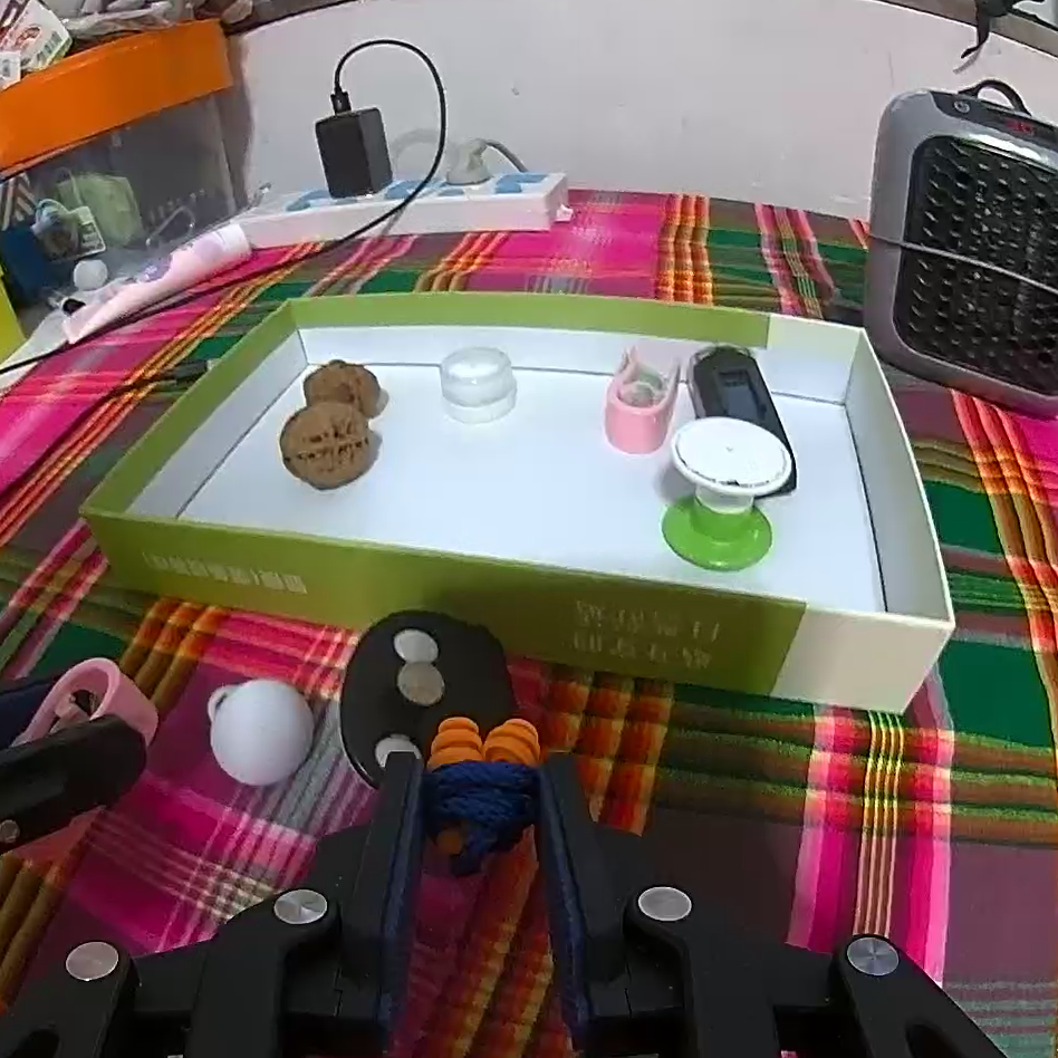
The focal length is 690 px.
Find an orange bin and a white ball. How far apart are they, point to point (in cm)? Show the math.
Orange bin: at (98, 98), depth ≈ 37.0 cm
White ball: at (259, 730), depth ≈ 14.6 cm
Offset across the image ≈ 48.9 cm
Depth offset = 37.0 − 14.6 = 22.4 cm
Total distance = √(offset across the image² + depth offset²) = √(48.9² + 22.4²) = 53.8 cm
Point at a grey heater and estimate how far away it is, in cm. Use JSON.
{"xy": [990, 243], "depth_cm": 18.5}
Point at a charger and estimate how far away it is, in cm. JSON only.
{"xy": [353, 154], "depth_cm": 41.6}
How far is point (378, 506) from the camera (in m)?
0.225
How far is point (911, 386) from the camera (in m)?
0.244
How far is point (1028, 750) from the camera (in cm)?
13.3
